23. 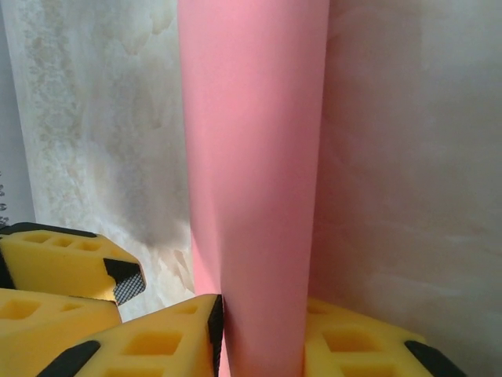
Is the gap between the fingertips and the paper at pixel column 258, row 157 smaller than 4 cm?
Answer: no
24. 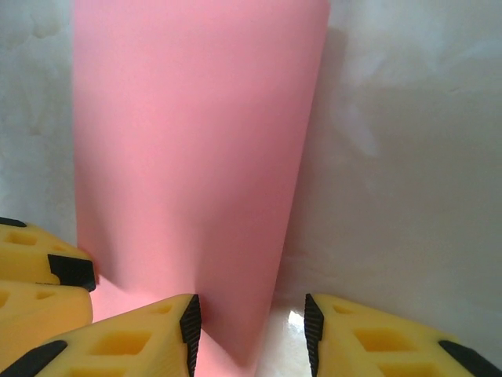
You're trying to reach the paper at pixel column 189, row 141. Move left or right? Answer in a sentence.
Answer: Pretty sure it's left.
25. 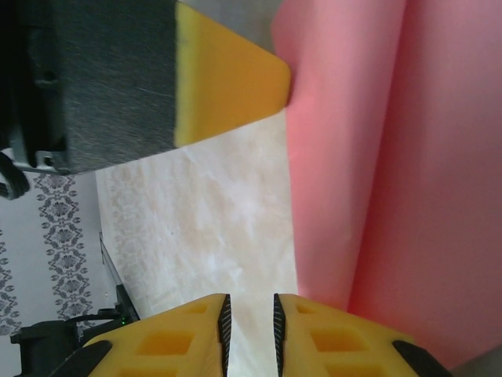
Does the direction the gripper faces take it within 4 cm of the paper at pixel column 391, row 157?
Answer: no
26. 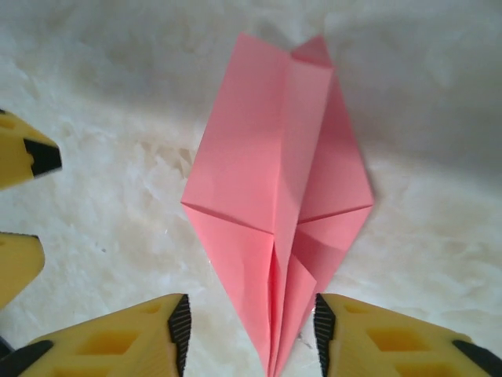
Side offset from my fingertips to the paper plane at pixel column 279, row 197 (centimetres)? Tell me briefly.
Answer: Roughly 1.6 cm right.
